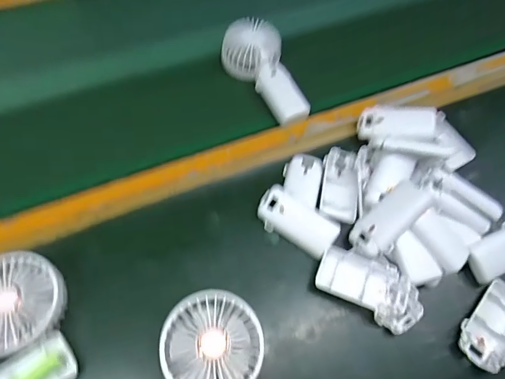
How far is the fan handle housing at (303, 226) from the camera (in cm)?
42.9
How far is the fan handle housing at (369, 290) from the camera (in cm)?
40.1
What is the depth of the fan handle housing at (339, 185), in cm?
46.4
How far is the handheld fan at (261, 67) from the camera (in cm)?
53.6
